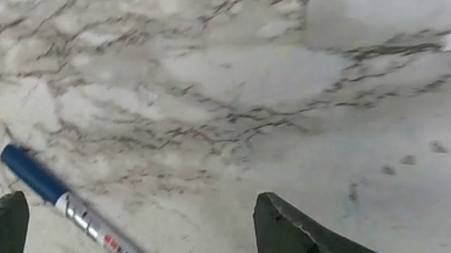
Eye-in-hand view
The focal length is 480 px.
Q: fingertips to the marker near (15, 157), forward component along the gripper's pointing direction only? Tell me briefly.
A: 8 centimeters along the approach axis.
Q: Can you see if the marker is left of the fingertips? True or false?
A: True.
